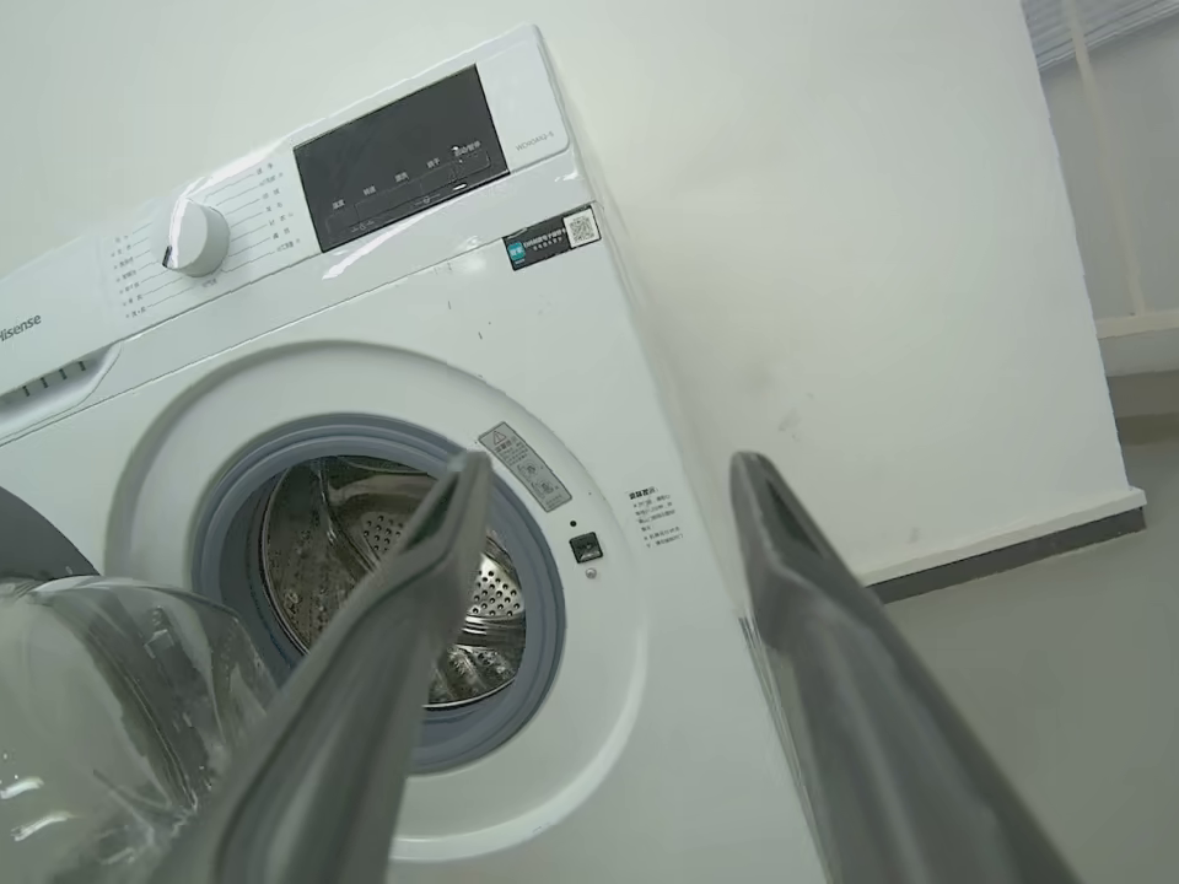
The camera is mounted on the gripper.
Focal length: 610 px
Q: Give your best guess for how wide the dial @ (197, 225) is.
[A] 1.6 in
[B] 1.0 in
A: [A] 1.6 in
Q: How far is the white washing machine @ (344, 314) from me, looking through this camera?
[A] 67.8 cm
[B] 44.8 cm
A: [B] 44.8 cm
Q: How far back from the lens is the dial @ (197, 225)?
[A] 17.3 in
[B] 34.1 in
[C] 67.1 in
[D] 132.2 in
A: [A] 17.3 in
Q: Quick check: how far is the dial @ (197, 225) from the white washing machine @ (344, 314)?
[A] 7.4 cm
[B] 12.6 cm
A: [B] 12.6 cm
